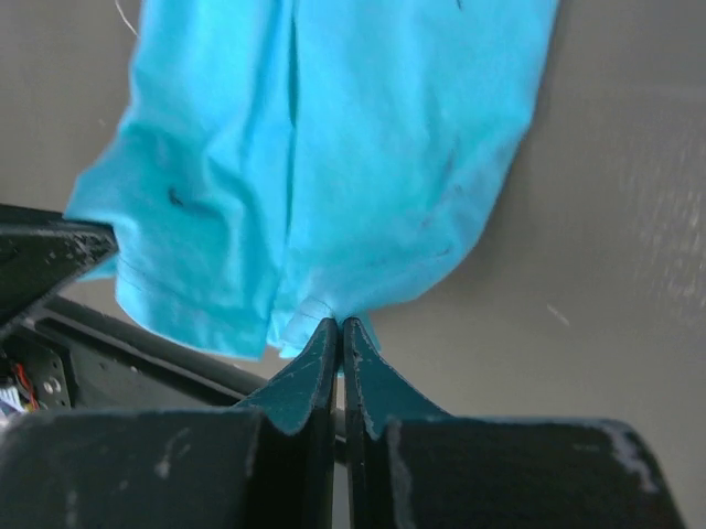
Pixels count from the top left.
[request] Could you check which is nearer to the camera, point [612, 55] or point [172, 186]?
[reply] Point [612, 55].
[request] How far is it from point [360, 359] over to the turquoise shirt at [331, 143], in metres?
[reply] About 0.115 m.
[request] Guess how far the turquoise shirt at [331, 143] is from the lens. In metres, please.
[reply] About 0.190 m.
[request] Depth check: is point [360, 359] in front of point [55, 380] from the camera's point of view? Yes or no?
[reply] Yes.
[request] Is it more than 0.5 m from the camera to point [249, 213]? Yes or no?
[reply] No.
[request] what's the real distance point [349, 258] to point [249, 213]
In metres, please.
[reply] About 0.057 m.
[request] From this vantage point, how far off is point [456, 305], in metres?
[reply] About 0.199 m.
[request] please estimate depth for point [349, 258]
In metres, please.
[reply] About 0.197 m.
